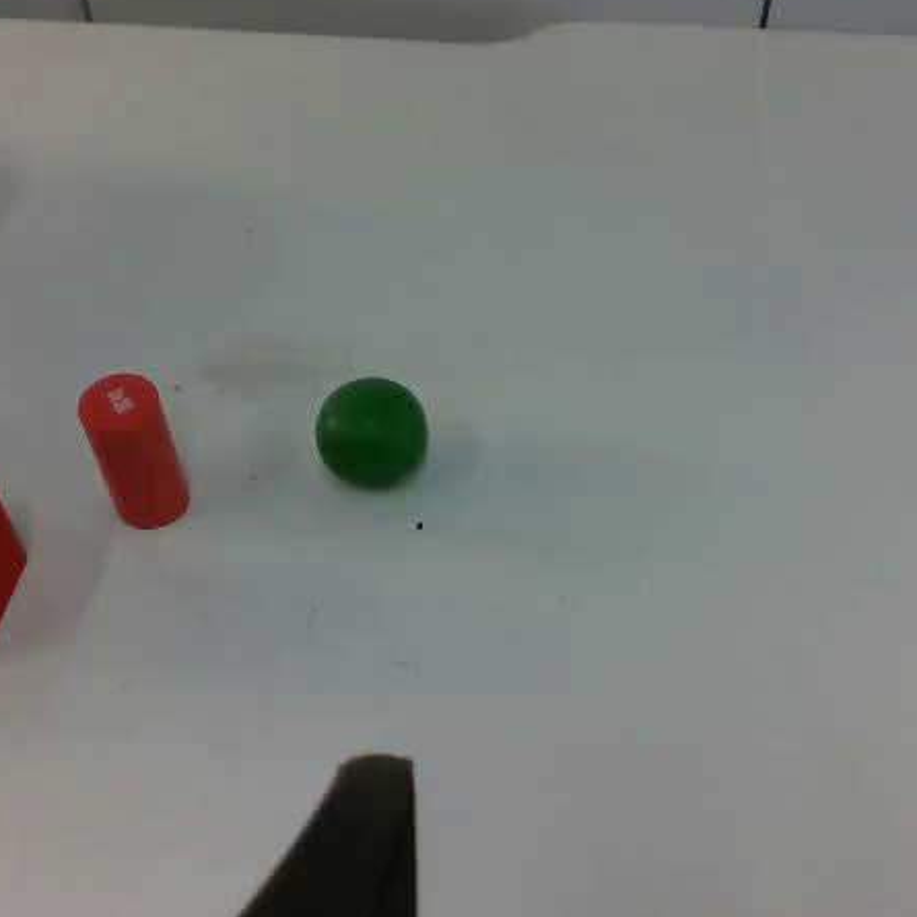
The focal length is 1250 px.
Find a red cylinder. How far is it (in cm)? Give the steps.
Position in the image: (122, 413)
Edge pixels: (99, 463), (171, 438)
Size in the image = √((171 − 99)² + (463 − 438)²) = 76 px
Actual size ≈ 2.7 cm
Distance = focal length × actual size / size in the image = 1250 × 2.7 / 76 = 44.4 cm
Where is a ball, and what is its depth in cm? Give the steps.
Position in the image: (369, 421)
Edge pixels: (316, 433), (427, 433)
Size in the image = 427 − 316 = 111 px
Actual size ≈ 4.4 cm
Distance = focal length × actual size / size in the image = 1250 × 4.4 / 111 = 49.5 cm
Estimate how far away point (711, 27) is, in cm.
73.3
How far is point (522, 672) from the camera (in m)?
0.45
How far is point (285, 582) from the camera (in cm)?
47.9
